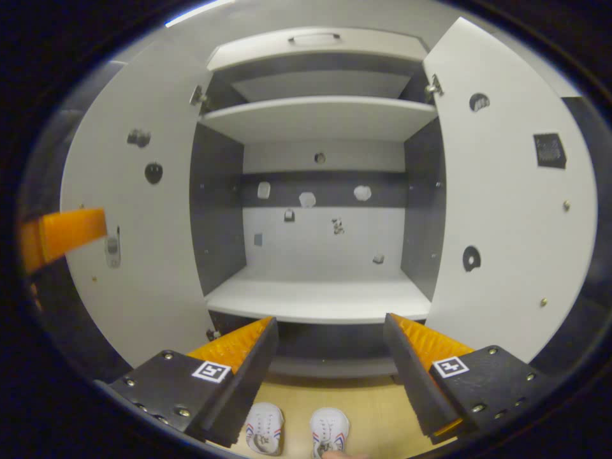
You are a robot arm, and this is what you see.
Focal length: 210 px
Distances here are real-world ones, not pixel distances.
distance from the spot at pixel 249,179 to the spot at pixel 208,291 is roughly thirty-eight centimetres
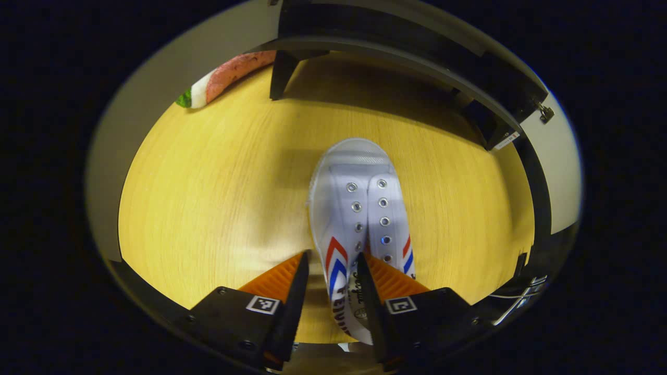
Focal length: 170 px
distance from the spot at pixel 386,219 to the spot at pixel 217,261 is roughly eighteen centimetres
